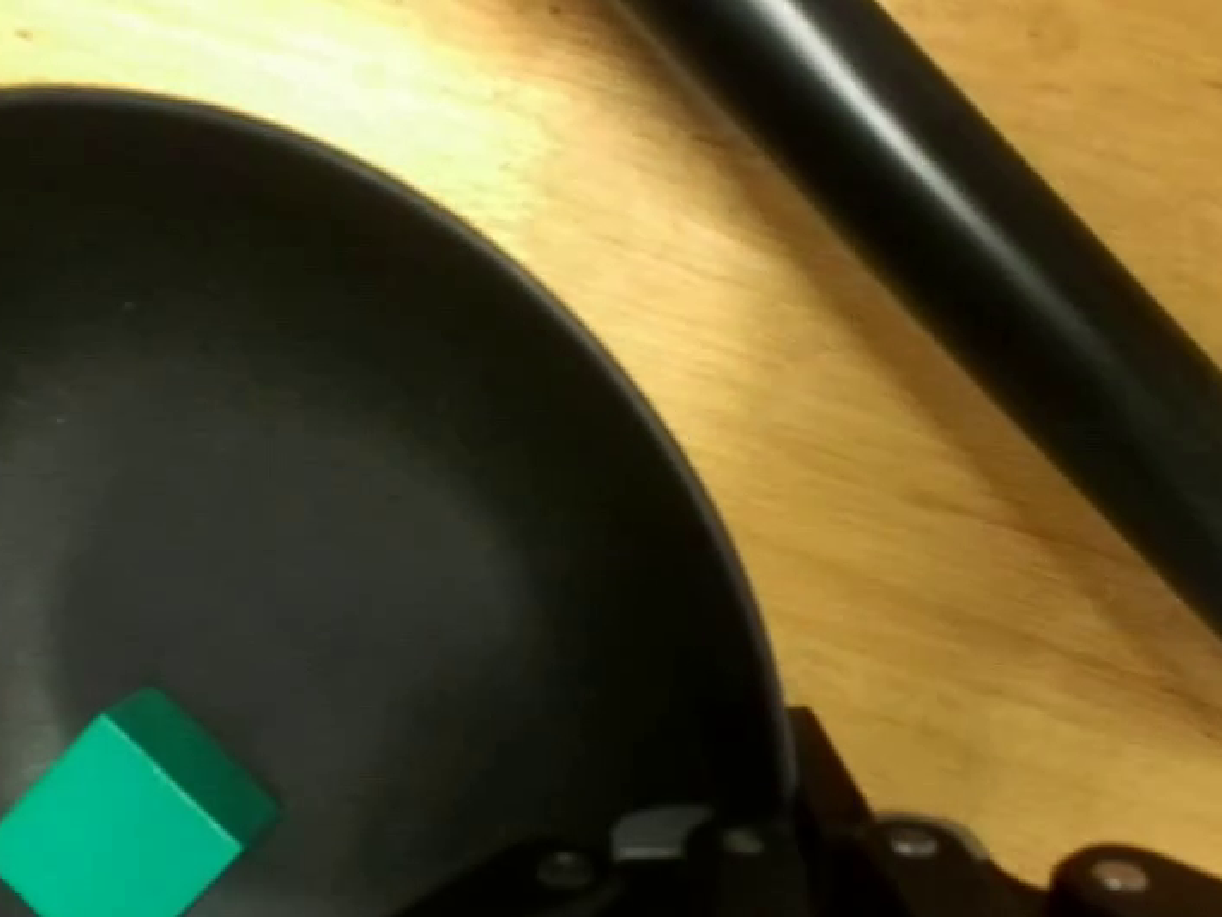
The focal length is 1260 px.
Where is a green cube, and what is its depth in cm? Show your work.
Location: (122, 835)
Opposite edges: (40, 915), (214, 742)
Span in pixels = √((214 - 40)² + (915 - 742)²) = 245 px
Physical span ≈ 3.7 cm
Distance from the camera = focal length × physical span / span in pixels = 1260 × 3.7 / 245 = 19.0 cm
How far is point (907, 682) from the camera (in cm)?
23.8
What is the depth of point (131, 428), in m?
0.193
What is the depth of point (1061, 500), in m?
0.234
